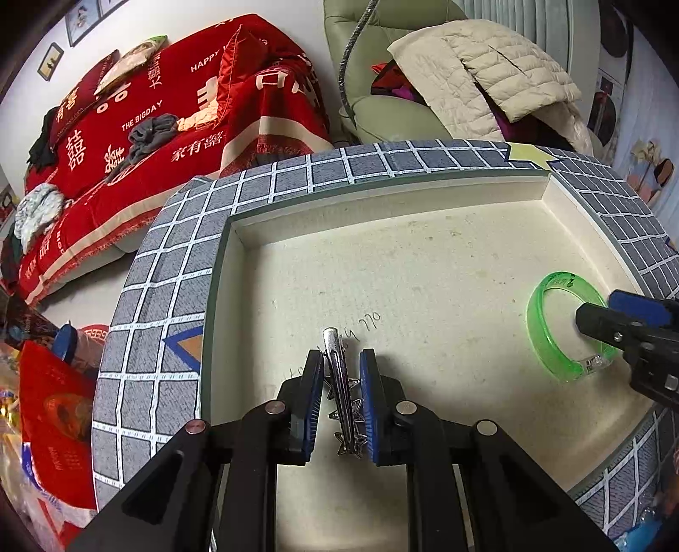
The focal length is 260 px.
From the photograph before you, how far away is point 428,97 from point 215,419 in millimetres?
655

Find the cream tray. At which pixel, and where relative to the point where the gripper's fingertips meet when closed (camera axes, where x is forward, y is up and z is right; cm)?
(238, 272), offset (3.6, 4.7, -7.0)

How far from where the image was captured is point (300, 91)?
0.55m

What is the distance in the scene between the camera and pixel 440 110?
43.3 centimetres

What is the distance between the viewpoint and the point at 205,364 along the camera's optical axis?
0.11 metres

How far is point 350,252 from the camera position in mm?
177

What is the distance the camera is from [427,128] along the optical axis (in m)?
0.44

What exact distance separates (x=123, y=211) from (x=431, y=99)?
3.575 ft

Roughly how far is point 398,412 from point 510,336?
99 mm

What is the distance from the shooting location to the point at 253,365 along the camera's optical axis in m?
0.14

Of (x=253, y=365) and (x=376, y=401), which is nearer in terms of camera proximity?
(x=376, y=401)

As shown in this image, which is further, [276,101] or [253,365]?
[276,101]

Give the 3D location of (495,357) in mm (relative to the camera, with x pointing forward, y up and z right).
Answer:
(123, -36, 84)

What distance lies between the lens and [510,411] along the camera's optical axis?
4.10 inches

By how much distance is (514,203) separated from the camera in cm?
19.3

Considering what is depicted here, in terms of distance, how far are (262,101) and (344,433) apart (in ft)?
2.50

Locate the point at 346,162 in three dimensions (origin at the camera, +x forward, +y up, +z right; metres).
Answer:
(0.253, 0.135, 0.004)

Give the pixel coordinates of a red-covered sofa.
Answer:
(170, 106)

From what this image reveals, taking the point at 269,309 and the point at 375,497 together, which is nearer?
the point at 375,497

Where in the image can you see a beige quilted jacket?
[488, 64]
